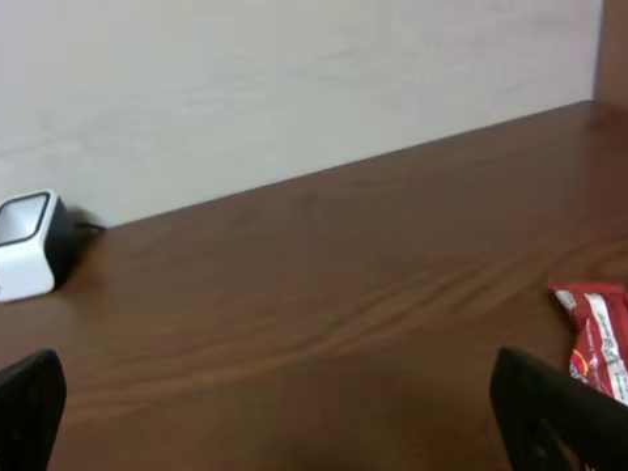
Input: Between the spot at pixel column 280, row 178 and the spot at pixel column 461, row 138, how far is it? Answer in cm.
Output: 27.3 cm.
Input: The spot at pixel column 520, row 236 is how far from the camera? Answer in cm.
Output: 42.0 cm.
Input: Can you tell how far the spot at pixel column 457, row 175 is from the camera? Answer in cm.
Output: 54.7 cm.
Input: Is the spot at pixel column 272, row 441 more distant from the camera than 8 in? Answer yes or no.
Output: Yes.
